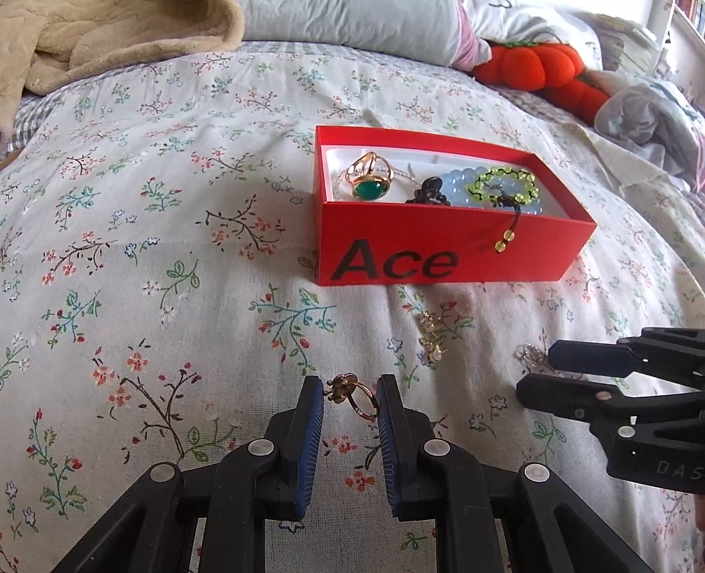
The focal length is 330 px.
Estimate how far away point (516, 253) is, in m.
0.182
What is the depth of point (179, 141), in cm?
26.2
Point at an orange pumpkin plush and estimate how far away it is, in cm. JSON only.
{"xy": [527, 66], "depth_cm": 59.6}
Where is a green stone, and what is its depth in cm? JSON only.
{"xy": [365, 190], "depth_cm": 17.7}
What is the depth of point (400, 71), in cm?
42.8
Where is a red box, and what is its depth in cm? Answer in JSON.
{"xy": [368, 241], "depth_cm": 16.3}
